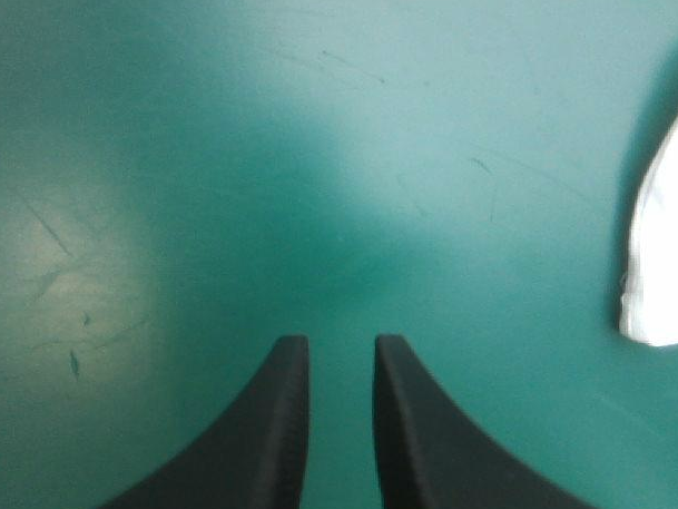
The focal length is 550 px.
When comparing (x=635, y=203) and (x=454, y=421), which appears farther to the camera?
(x=635, y=203)

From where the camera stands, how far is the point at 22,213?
17.5cm

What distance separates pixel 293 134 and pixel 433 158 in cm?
4.6

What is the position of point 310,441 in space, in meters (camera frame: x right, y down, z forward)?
(-0.010, 0.066, 0.198)

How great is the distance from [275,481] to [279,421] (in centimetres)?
1.3

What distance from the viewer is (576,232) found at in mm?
188

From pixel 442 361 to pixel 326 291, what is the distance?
0.157 ft

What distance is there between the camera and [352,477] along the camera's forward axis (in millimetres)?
202

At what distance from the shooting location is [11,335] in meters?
0.183

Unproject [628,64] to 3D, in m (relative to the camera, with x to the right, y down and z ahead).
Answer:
(0.093, -0.062, 0.177)

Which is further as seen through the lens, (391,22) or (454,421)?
(391,22)

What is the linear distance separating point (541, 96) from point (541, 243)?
1.92 inches

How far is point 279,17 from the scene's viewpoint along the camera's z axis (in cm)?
16.5

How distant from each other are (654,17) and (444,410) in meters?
0.157

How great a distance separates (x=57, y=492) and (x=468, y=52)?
202 mm

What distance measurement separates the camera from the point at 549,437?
203mm

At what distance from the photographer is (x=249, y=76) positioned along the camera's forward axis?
0.170 m

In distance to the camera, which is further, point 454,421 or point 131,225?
point 131,225

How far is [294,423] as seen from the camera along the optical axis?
0.093 meters

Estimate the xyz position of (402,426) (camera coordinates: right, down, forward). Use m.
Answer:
(0.010, 0.026, 0.084)

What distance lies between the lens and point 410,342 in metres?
0.192
